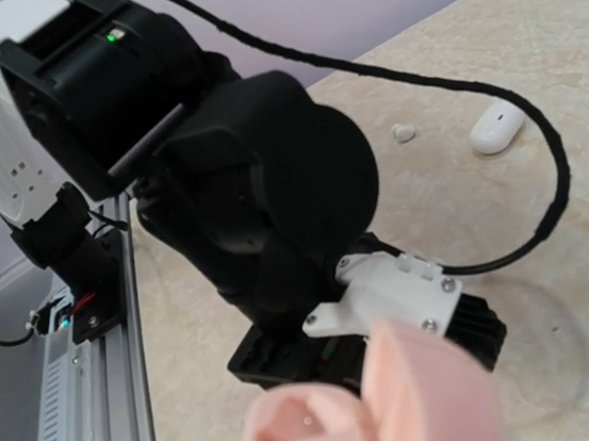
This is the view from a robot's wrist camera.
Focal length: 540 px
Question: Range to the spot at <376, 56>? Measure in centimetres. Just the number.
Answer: 76.8

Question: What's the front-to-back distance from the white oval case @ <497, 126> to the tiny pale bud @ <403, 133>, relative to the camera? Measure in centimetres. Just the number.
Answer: 9.2

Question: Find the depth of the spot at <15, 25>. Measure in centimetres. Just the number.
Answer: 23.2

